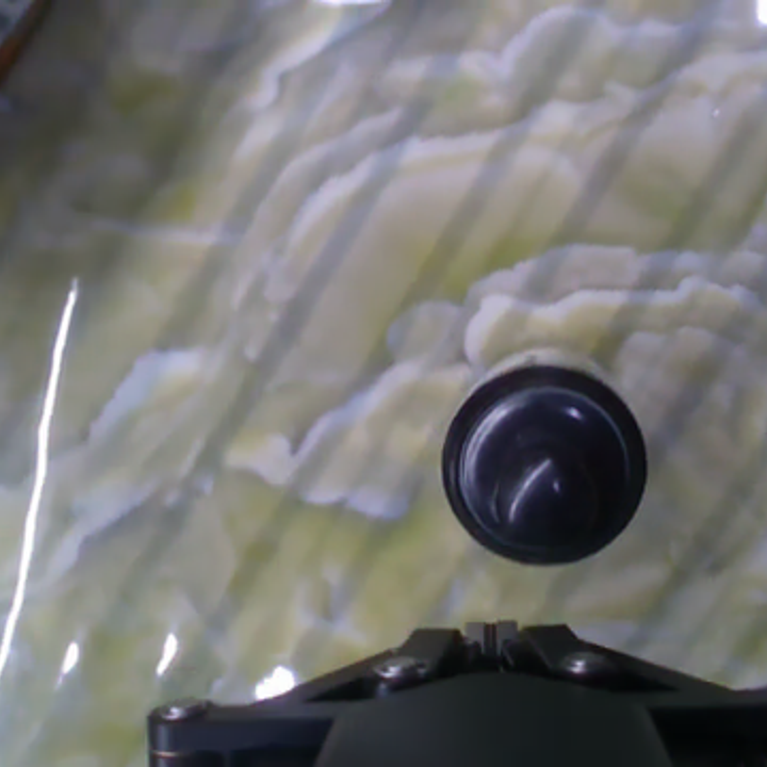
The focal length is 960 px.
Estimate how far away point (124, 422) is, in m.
0.414
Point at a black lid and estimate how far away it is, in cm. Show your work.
Pixel: (542, 457)
Edge pixels: (444, 465), (644, 465)
Span in pixels = 644 − 444 = 200 px
Physical span ≈ 6.3 cm
Depth = focal length × physical span / span in pixels = 960 × 6.3 / 200 = 30.2 cm
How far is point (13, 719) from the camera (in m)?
0.431
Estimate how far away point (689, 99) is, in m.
0.391
